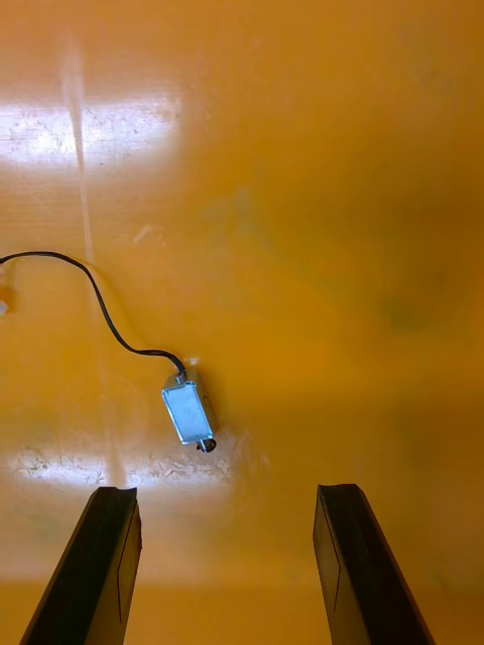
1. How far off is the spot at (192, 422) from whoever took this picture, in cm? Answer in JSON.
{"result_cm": 12.5}
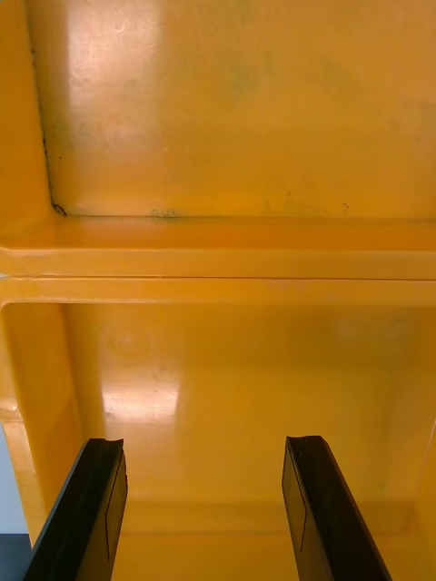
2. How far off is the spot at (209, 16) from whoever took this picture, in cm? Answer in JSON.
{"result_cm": 19.9}
